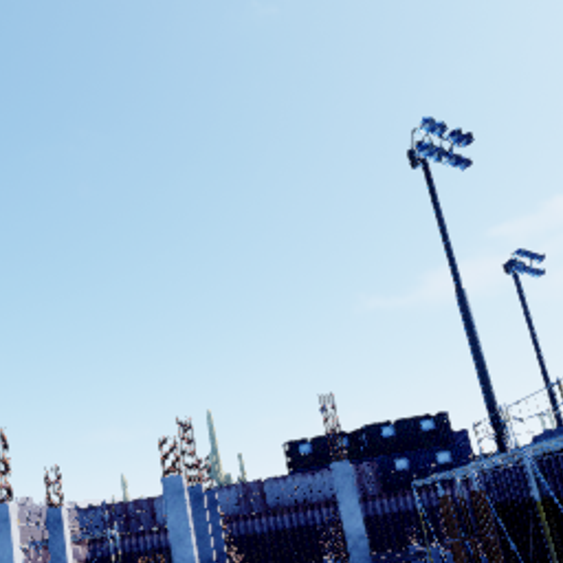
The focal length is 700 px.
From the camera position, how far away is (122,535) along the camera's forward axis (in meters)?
45.8

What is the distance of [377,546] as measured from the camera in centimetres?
4588

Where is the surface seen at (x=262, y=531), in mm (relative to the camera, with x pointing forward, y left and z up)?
(46097, 1583, -16932)

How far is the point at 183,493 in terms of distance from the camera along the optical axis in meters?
18.4

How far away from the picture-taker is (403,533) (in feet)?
152

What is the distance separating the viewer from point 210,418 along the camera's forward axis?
204 ft

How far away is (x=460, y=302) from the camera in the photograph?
25.0 metres

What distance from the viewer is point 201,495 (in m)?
23.2

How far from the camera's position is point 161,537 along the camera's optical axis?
45742 millimetres

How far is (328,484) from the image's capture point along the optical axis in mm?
49501
